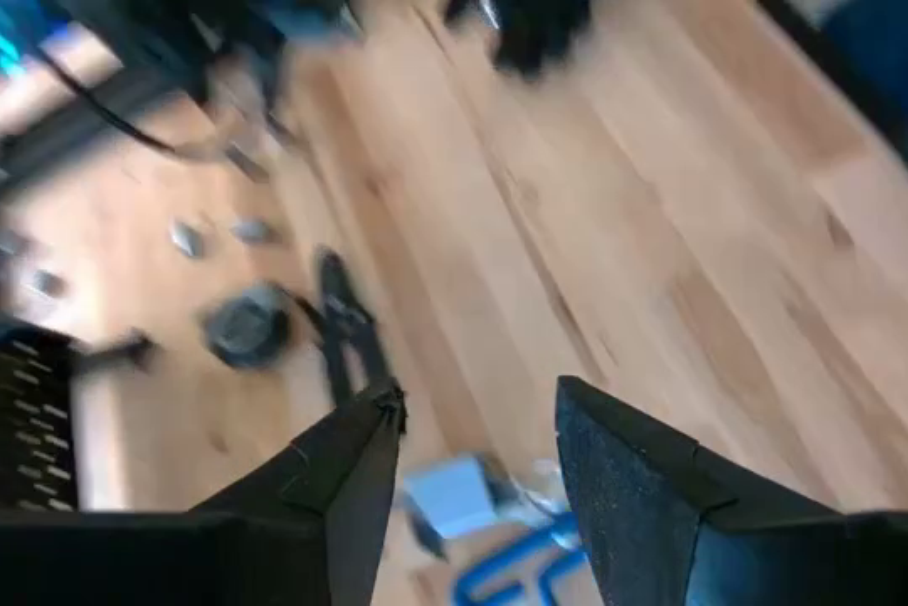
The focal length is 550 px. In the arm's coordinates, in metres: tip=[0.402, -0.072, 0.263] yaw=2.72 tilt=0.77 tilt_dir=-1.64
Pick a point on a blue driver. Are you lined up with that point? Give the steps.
Blue driver: at (515, 556)
Going straight down, the gripper lands at: (584, 477)
Offset right in the image ~ -0.046 m
Offset up in the image ~ -0.046 m
Image right, in the arm's axes = (cos(yaw), sin(yaw)) = (cos(2.72), sin(2.72)) = (-0.912, 0.409)
Image up, in the arm's axes = (-sin(yaw), cos(yaw)) = (-0.409, -0.912)
Move = offset right * image right + offset up * image up = -0.046 * (-0.912, 0.409) + (-0.046) * (-0.409, -0.912) = (0.061, 0.023) m
Goal = tip + move = (0.402, -0.072) + (0.061, 0.023) = (0.463, -0.049) m
Length of the move = sqrt(0.061**2 + 0.023**2) = 0.065 m
Lined up (within 0.02 m)? 0.065 >= 0.02, so no
